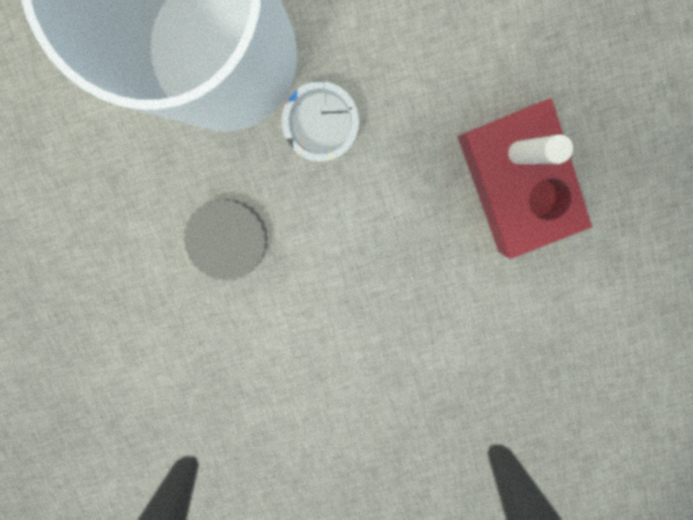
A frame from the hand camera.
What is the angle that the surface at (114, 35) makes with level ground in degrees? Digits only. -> 90
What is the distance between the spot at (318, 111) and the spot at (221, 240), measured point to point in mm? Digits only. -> 97
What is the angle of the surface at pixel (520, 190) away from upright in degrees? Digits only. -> 90
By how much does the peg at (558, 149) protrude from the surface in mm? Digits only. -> 51
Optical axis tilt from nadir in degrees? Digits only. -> 11
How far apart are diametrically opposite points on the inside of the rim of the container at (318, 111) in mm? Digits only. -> 36
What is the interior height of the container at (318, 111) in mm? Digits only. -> 15
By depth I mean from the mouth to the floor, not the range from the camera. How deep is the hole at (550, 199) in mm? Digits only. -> 21
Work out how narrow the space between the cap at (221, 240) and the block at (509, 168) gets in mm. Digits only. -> 129
